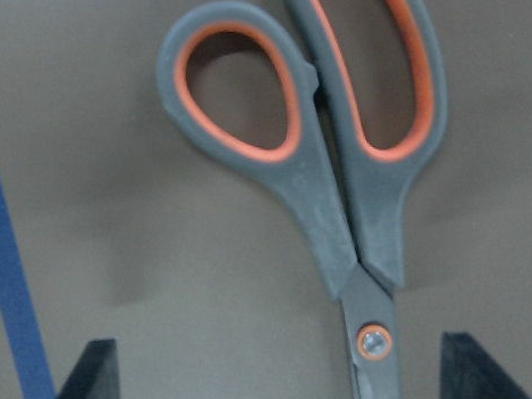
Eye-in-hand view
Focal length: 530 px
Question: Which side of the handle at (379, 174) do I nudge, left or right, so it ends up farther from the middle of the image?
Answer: left

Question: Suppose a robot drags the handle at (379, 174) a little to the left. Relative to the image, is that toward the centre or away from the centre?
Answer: toward the centre

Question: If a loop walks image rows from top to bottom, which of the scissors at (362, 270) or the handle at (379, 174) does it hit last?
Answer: the scissors

